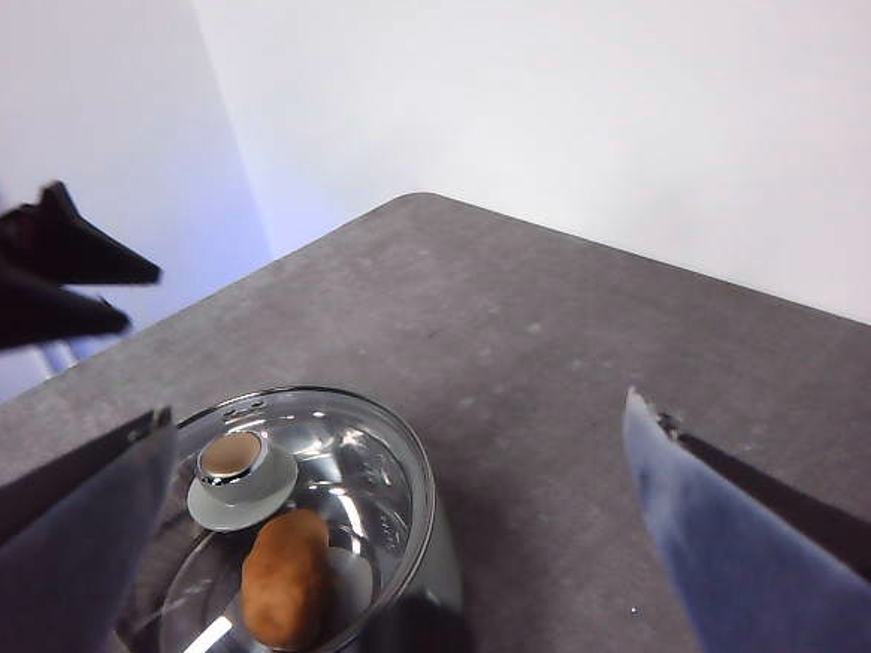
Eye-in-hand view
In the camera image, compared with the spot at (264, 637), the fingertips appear higher.
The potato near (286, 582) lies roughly 7.5 cm from the fingertips.
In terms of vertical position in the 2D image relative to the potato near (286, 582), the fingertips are further up.
